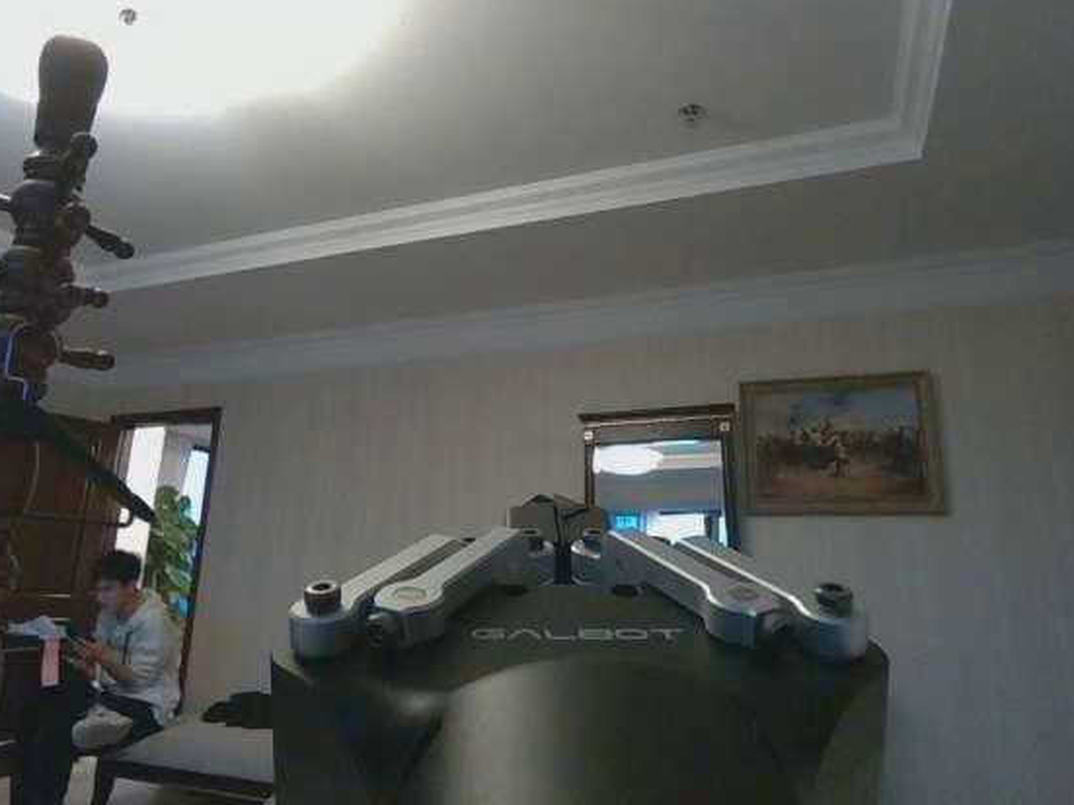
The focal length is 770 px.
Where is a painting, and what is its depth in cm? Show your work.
Location: (837, 443)
Edges: (840, 377), (845, 511)
Size in the image = √((845 - 840)² + (511 - 377)²) = 134 px
True size ≈ 59.7 cm
Distance = focal length · true size / size in the image = 770 · 59.7 / 134 = 343.1 cm
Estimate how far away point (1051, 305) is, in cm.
321.8
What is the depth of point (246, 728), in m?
3.728
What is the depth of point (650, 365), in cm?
381.6
